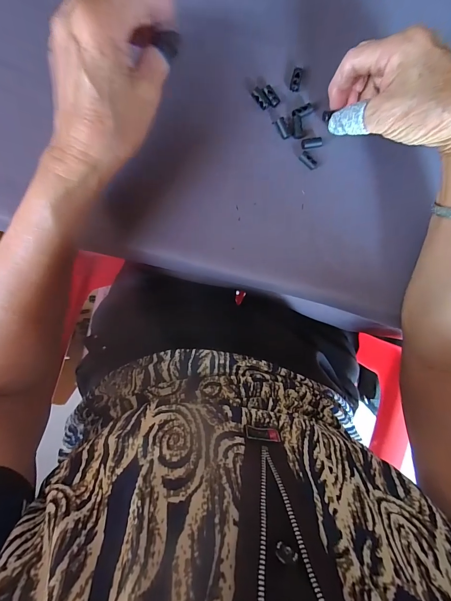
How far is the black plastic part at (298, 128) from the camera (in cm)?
28.5
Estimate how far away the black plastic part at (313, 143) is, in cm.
28.5
